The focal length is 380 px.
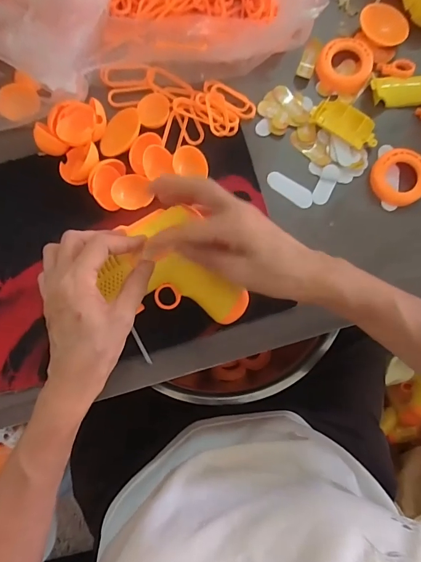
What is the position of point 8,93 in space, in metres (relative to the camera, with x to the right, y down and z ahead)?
(-0.212, -0.196, 0.405)

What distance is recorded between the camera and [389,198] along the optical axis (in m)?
0.405

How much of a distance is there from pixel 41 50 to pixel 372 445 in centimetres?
54.8

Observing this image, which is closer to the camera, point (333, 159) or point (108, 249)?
point (108, 249)

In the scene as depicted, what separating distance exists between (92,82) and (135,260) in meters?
0.224

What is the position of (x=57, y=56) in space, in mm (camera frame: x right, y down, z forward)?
(-134, -196, 339)

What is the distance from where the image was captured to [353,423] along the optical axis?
1.591 ft

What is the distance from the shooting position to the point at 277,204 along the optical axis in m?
0.403

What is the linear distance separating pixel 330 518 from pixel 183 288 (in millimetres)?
211

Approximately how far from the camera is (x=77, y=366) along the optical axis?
0.273 metres

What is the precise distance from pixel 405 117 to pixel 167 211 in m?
0.288

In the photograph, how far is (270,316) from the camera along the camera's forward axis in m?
0.378

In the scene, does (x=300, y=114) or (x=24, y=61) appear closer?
(x=24, y=61)

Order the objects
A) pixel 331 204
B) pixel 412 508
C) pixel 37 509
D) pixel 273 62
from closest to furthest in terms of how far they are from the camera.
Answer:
pixel 37 509 < pixel 331 204 < pixel 273 62 < pixel 412 508

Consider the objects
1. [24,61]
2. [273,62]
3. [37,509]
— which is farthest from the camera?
[273,62]

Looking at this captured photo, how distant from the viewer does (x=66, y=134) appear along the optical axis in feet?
1.247

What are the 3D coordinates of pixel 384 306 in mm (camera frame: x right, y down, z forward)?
(128, 19, 283)

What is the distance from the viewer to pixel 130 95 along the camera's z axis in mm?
420

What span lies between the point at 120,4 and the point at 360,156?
0.999 feet

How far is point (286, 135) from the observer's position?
0.417 meters

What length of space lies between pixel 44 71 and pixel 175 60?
142 millimetres

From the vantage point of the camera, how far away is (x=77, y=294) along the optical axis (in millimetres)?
274

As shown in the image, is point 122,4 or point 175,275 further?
point 122,4
